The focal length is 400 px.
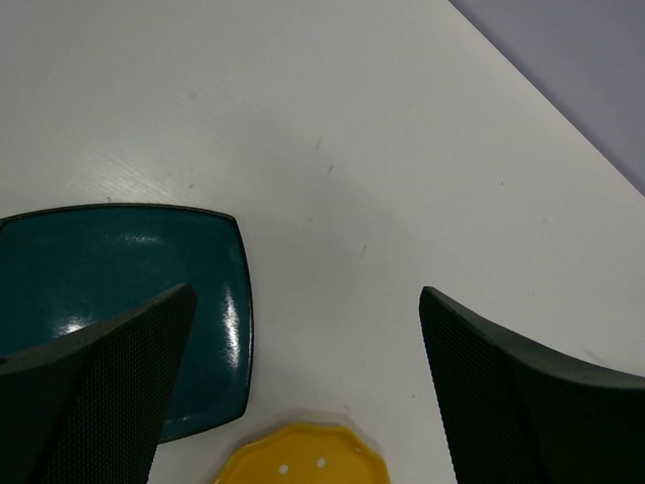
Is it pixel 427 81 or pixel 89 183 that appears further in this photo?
pixel 427 81

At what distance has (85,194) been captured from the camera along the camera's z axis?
31.3 centimetres

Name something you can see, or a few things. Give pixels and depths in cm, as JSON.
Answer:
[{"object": "yellow-orange dotted plate", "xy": [302, 459], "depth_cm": 35.5}, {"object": "dark teal plate", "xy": [111, 292], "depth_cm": 30.3}]

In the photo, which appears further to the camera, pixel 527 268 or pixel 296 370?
pixel 527 268

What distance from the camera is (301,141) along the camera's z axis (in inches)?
15.06

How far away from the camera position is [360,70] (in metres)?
0.411

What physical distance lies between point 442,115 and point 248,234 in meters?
0.261

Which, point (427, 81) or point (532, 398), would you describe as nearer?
point (532, 398)

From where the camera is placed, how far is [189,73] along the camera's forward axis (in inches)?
13.74

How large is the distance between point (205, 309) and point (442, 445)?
0.293 m

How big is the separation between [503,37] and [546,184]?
18.8 centimetres

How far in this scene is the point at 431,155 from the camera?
0.437 m

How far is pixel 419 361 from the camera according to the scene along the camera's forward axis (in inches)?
16.30

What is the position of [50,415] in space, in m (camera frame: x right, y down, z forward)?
(-0.050, 0.032, 0.073)

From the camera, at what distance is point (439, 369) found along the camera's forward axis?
123mm

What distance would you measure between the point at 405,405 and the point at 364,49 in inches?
14.75

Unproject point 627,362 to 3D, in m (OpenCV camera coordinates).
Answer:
(0.418, 0.161, 0.532)

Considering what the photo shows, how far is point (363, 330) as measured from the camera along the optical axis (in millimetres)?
393
